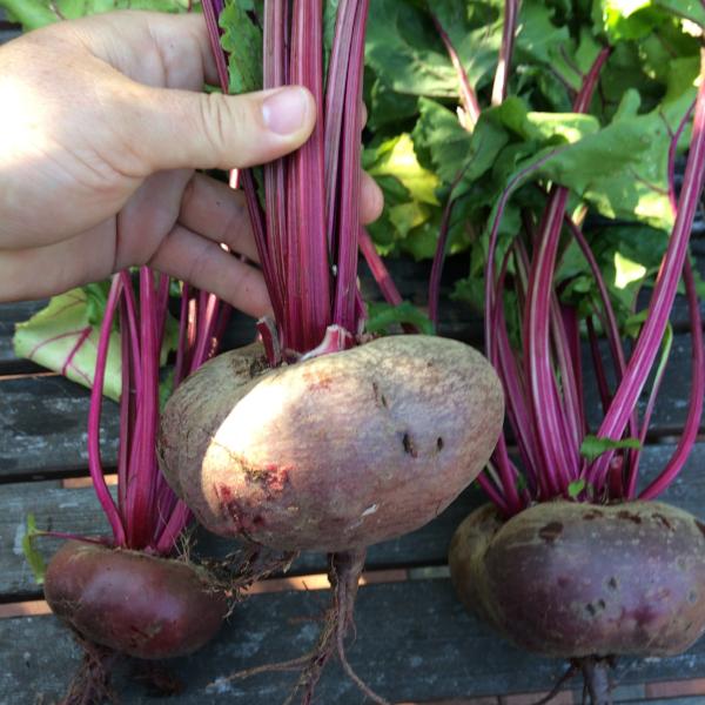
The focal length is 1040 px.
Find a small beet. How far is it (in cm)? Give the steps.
Pixel: (132, 601)
Endpoints: (45, 577), (219, 624)
Apparent span = √((219 - 45)² + (624 - 577)²) = 180 px
Actual span ≈ 7.5 cm
Distance from the camera = focal length · actual span / apparent span = 1040 · 7.5 / 180 = 43.3 cm
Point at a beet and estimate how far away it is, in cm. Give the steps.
Pixel: (330, 455)
Endpoints: (179, 494), (503, 405)
Apparent span = √((503 - 179)² + (494 - 405)²) = 336 px
Actual span ≈ 11.5 cm
Distance from the camera = focal length · actual span / apparent span = 1040 · 11.5 / 336 = 35.6 cm
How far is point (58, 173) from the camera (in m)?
0.378
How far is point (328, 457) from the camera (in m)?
0.347
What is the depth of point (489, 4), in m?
0.465
